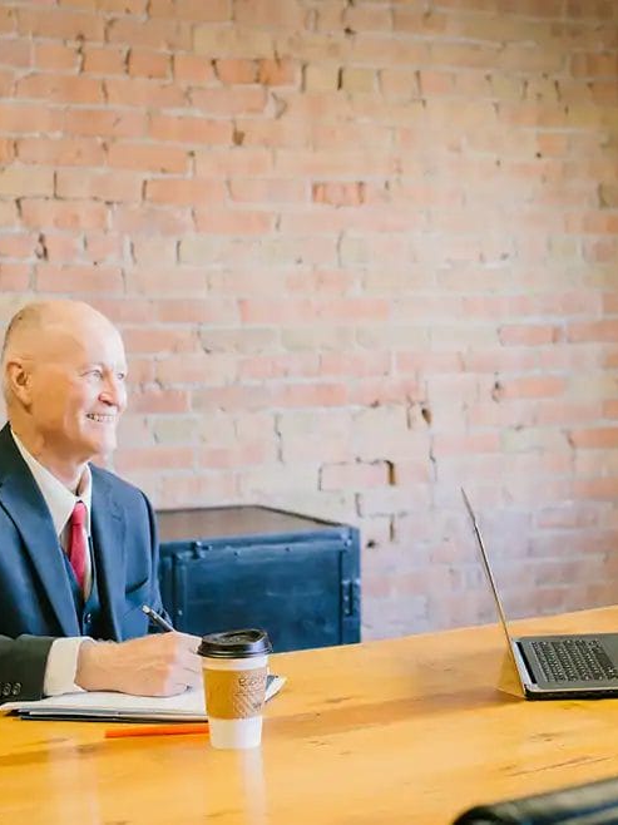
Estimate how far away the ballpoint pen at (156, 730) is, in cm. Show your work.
Opposite edges: (105, 732), (208, 728)
True span parallel to the image plane ≈ 13.9 cm
Span in pixels = √((208 - 105)² + (732 - 728)²) = 103 px
Focal length ≈ 1600 px
Depth = focal length × true span / span in pixels = 1600 × 13.9 / 103 = 215.9 cm
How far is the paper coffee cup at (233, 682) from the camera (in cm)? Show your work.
Opposite edges: (231, 631), (247, 749)
True span parallel to the image plane ≈ 15.5 cm
Span in pixels = √((247 - 231)² + (749 - 631)²) = 119 px
Depth = focal length × true span / span in pixels = 1600 × 15.5 / 119 = 208.4 cm
